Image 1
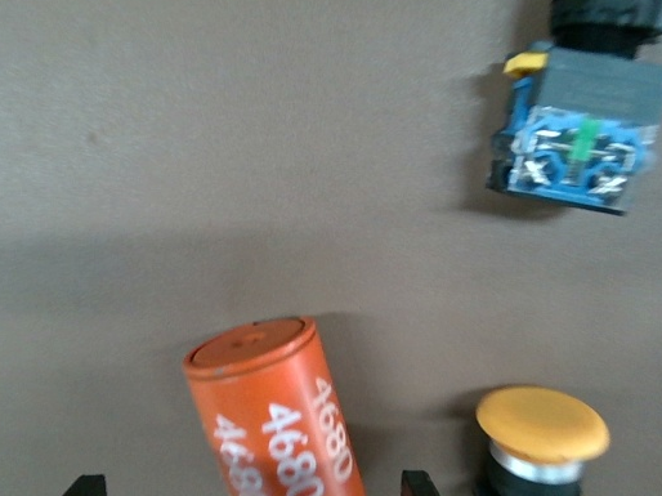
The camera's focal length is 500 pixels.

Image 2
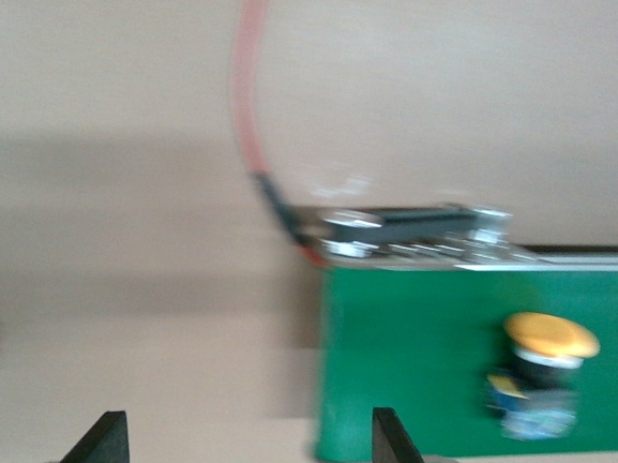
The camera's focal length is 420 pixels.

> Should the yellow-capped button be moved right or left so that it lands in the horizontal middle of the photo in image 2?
left
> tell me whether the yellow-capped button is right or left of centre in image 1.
right
